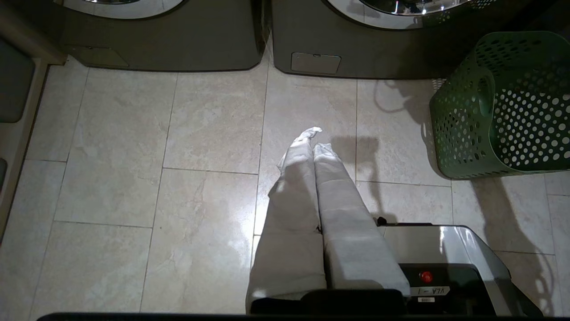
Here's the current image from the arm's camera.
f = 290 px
What's the range from the camera to the point at x=515, y=73, in cm? Leave out the unit.
=> 94.7
How far does the camera sit from the point at x=446, y=159, in cm? Leave out the unit.
=> 94.7
Tell me how far into the scene the point at x=65, y=15 sits, measured from the camera. (in cm) Leave out the unit.
=> 81.4
Give me the range from the camera to the point at x=447, y=153. (in cm) Leave out the unit.
=> 94.2
The point at x=103, y=159 — depth, in cm? Leave out the unit.
=> 104.1
How far is the point at x=24, y=121 from where the picture was taken, in cm? Leave out the unit.
=> 102.7
I want to know how far the point at x=204, y=220 is from the camera. (in cm) Leave out the unit.
=> 99.2
